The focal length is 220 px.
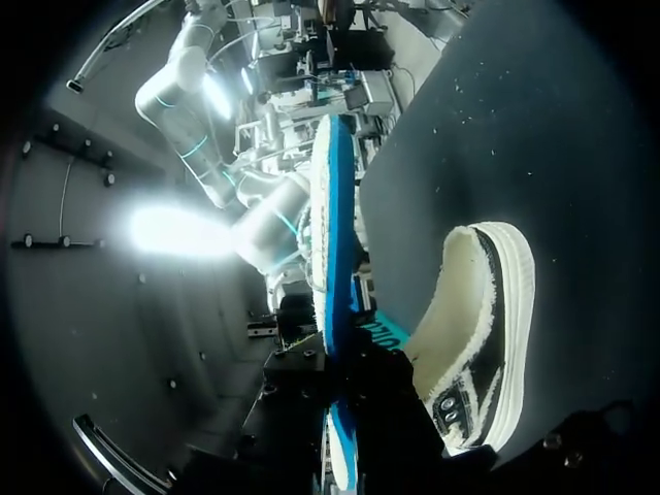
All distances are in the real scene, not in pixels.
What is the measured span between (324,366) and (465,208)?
0.200m

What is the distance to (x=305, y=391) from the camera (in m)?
0.072

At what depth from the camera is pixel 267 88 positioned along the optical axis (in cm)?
165.8

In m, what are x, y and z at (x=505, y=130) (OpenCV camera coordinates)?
(0.128, -0.097, 0.110)

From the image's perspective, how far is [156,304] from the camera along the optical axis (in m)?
2.045

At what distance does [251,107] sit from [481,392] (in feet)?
20.843

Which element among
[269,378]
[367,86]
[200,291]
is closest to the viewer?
[269,378]

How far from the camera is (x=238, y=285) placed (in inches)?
178.19

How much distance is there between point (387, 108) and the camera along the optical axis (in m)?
1.565

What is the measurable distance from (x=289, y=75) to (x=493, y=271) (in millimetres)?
2384

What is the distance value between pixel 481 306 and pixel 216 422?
13.670 ft

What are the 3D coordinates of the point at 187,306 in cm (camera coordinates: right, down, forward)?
(-238.1, 79.9, 271.1)

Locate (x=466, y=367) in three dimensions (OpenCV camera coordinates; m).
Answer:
(0.081, 0.071, 0.108)

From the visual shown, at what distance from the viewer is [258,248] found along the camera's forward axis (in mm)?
339

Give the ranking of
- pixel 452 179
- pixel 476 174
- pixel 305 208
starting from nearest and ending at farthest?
pixel 476 174 → pixel 452 179 → pixel 305 208

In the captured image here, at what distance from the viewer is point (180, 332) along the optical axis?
244.7cm

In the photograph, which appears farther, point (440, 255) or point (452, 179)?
point (440, 255)

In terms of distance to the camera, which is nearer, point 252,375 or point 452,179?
point 452,179

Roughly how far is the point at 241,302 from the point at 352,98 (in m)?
4.550

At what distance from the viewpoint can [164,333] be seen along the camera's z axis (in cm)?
209.2

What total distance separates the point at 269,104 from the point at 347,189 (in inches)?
83.06

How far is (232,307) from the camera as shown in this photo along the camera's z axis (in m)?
4.140

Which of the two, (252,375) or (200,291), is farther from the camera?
(252,375)
